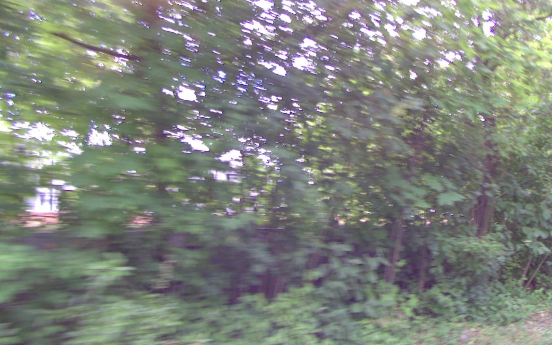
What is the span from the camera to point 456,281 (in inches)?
227

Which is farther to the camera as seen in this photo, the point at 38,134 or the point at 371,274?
the point at 371,274

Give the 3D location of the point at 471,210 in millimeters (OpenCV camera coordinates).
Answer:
(2444, 455, 5811)

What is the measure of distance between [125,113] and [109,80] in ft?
0.89

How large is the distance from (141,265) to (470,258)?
4.01m

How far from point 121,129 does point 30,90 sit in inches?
25.1

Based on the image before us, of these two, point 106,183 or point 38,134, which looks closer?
point 106,183

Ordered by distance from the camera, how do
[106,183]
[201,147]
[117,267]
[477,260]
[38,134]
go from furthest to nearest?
[477,260] → [38,134] → [117,267] → [201,147] → [106,183]

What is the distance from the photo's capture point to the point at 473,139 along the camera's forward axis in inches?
205

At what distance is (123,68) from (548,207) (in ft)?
20.9

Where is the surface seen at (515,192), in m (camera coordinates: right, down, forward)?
(3.41, 0.27, 6.63)

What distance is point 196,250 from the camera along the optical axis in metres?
3.74

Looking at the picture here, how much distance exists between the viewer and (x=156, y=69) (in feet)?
9.38

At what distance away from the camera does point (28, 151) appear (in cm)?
395

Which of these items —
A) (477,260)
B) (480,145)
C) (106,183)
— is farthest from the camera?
(480,145)

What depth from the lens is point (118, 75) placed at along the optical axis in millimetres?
2709

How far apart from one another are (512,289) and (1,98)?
6.43 m

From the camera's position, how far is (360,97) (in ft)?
13.5

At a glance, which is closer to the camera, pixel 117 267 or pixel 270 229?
pixel 117 267

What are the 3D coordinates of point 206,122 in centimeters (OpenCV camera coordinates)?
(-44, -30, 306)

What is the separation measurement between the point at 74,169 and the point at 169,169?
695 mm

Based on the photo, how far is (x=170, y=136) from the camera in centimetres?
337

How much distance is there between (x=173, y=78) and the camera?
2.85m
